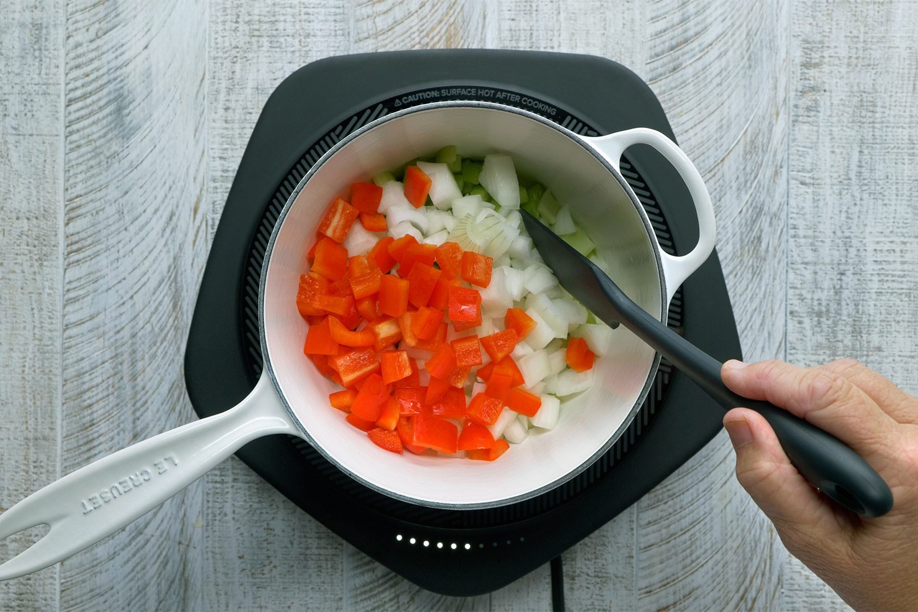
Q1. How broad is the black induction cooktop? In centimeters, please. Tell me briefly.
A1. The black induction cooktop has a width of 30.9 centimetres.

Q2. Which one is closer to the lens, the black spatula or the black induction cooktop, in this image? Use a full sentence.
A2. In the comparison between the black spatula and the black induction cooktop, the closer to the camera is the black spatula.

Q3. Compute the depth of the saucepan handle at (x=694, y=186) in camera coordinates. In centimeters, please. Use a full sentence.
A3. In this image, the depth of the saucepan handle at (x=694, y=186) is roughly 39.7 centimetres.

